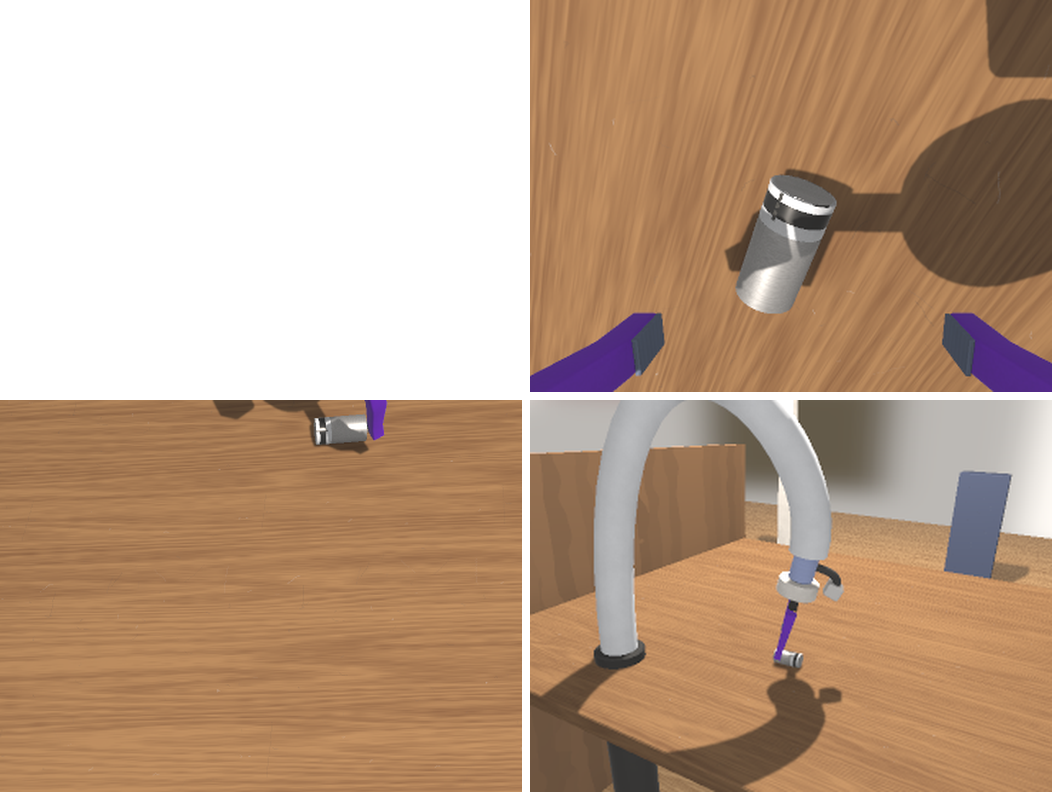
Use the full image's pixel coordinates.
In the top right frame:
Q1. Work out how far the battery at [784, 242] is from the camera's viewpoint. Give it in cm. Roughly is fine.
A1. Around 13 centimeters.

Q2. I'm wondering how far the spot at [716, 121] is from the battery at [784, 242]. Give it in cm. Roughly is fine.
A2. Around 5 centimeters.

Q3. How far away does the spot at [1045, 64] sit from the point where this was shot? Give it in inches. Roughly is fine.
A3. Around 5 inches.

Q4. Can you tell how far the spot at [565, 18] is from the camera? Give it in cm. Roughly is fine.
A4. Around 14 centimeters.

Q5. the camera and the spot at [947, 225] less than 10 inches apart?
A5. Yes.

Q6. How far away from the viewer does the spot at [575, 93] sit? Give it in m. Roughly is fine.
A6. Around 0.15 meters.

